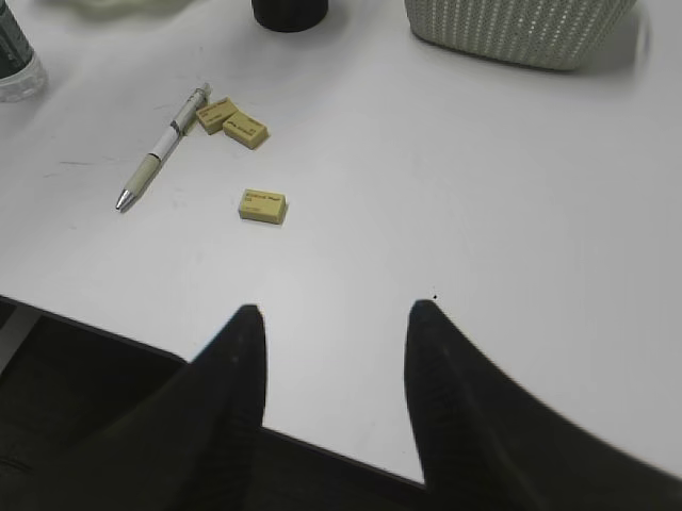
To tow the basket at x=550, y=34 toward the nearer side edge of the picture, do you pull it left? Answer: No
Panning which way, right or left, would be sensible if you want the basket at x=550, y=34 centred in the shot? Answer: Right
